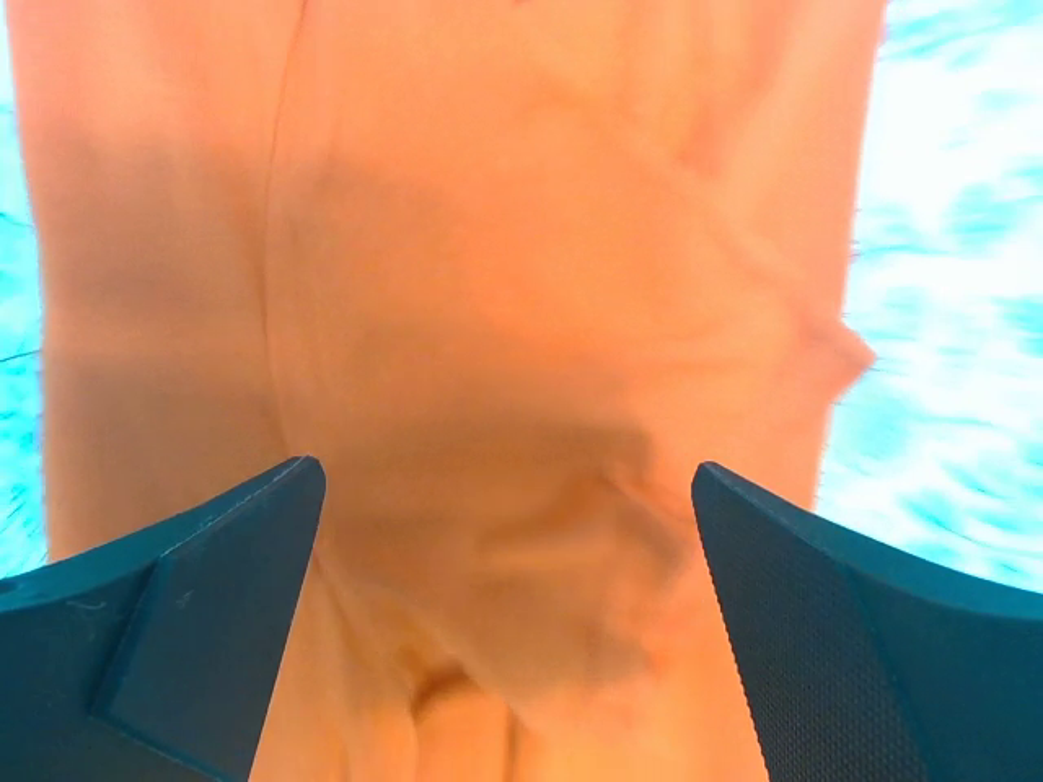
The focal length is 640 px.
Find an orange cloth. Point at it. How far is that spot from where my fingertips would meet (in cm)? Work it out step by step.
Where the fingertips would meet: pixel (502, 474), depth ≈ 14.9 cm
Orange cloth: pixel (506, 259), depth ≈ 17.9 cm
Forward = object depth - fingertip depth = 17.9 - 14.9 = 3.0 cm
Right of the fingertips ≈ 0.1 cm
Down from the fingertips ≈ -5.6 cm
Straight-line distance = sqrt(forward^2 + right^2 + down^2) = sqrt(3.0^2 + 0.1^2 + (-5.6)^2) = 6.4 cm
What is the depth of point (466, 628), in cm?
19.2
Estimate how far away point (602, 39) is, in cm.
17.5
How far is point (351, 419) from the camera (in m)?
0.178
